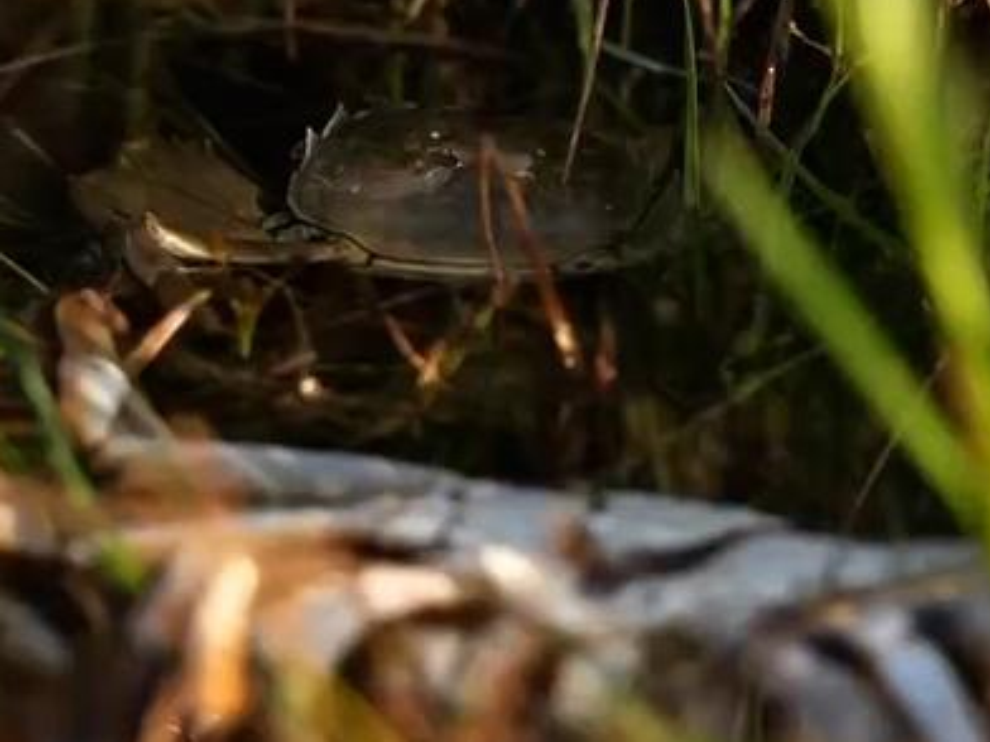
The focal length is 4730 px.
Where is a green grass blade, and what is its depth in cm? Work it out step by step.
Pixel: (837, 316)
Opposite edges: (710, 140), (973, 513)
Size in the image = sqrt((973 - 710)**2 + (513 - 140)**2) = 456 px
Real size ~ 5.5 cm
Distance from the camera = focal length * real size / size in the image = 4730 * 5.5 / 456 = 57.1 cm
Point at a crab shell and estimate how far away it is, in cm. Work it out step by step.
Pixel: (450, 177)
Opposite edges: (294, 177), (667, 213)
Size in the image = sqrt((667 - 294)**2 + (213 - 177)**2) = 375 px
Real size ~ 6.0 cm
Distance from the camera = focal length * real size / size in the image = 4730 * 6.0 / 375 = 75.7 cm
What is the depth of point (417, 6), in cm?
81.1
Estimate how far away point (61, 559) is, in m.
0.62
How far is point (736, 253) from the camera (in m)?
0.71
